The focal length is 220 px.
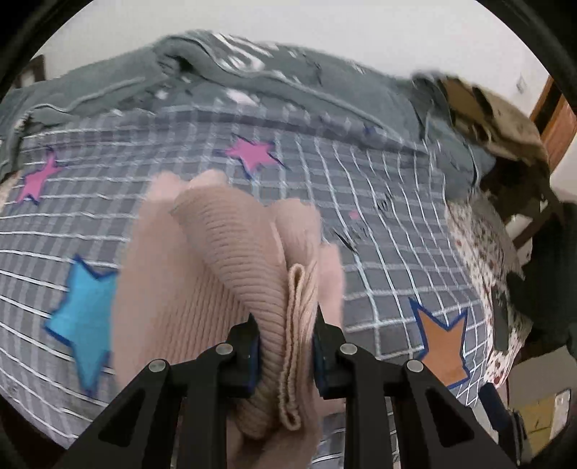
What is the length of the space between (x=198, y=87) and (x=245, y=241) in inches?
16.09

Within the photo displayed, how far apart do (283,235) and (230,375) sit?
8.0 cm

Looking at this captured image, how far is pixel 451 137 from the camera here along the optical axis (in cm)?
39.0

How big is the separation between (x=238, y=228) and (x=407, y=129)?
53.0cm

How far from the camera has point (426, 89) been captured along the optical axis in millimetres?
371

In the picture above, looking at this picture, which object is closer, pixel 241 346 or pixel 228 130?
pixel 241 346

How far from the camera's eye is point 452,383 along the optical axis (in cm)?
19.3

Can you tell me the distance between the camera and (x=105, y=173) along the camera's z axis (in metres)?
0.268

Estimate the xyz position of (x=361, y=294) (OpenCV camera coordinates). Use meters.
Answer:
(0.088, 0.051, 0.242)

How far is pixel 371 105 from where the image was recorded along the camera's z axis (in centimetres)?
39.4

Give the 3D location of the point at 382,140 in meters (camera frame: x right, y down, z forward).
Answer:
(0.207, -0.233, 0.397)

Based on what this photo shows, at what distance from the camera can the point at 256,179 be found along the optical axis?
332mm

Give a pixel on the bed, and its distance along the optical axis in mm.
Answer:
[379,224], 333 mm

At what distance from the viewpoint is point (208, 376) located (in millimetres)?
62

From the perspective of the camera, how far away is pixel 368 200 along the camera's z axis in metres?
0.364

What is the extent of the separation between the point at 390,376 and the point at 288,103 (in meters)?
0.459

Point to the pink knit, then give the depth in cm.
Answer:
[252, 274], 10.0 cm

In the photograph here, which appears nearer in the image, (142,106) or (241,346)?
(241,346)

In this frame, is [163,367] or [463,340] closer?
[163,367]
